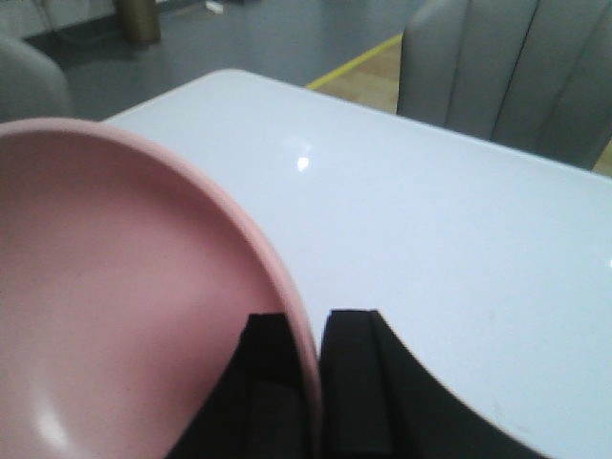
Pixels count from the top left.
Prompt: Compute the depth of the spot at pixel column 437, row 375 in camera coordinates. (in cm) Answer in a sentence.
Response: Looking through the camera, the spot at pixel column 437, row 375 is about 38.9 cm away.

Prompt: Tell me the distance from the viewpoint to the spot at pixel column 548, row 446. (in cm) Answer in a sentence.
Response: The spot at pixel column 548, row 446 appears at a camera distance of 34.5 cm.

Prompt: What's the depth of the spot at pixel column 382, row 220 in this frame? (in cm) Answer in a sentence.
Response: From the lens, the spot at pixel column 382, row 220 is about 54.0 cm away.

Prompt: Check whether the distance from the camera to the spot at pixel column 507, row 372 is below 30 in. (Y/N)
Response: Y.

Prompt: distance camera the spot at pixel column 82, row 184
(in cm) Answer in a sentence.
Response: In this image, the depth of the spot at pixel column 82, row 184 is roughly 13.1 cm.

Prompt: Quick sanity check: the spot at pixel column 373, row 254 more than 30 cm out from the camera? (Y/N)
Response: Y.

